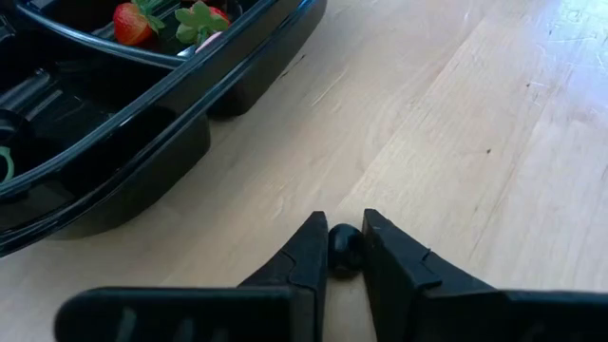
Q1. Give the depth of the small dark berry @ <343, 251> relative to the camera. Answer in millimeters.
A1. 90 mm

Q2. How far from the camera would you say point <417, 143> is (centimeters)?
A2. 11.0 cm

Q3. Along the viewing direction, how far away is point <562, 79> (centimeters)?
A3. 11.8 cm

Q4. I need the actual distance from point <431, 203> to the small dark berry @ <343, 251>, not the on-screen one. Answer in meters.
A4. 0.033 m

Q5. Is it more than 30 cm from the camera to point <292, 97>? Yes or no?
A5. no

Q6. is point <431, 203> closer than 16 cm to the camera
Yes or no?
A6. yes

